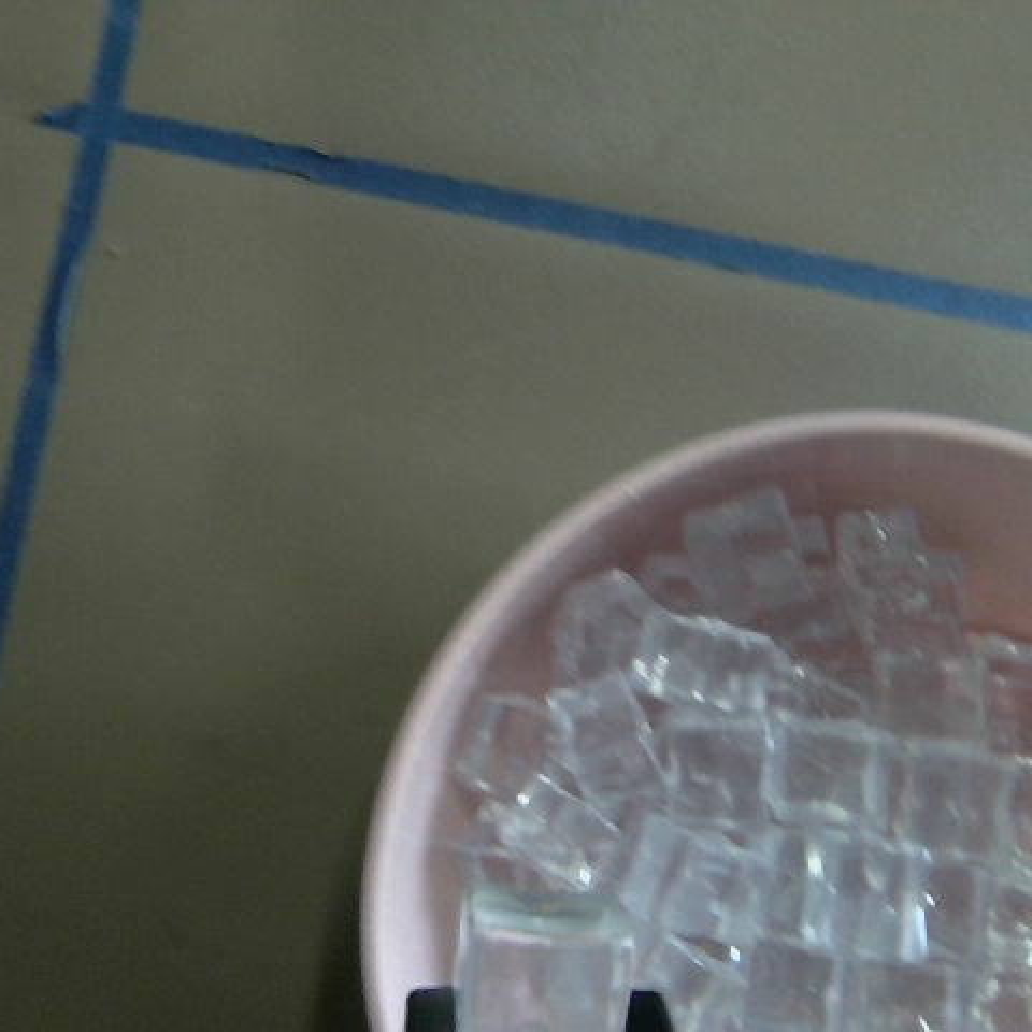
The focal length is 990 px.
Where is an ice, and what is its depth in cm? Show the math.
Pixel: (545, 962)
Endpoints: (456, 959), (631, 959)
Size in pixels = 631 - 456 = 175 px
Real size ~ 2.8 cm
Distance = focal length * real size / size in pixels = 990 * 2.8 / 175 = 15.8 cm
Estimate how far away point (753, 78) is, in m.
0.30
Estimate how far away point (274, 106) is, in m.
0.30
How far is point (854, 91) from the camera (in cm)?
29.6
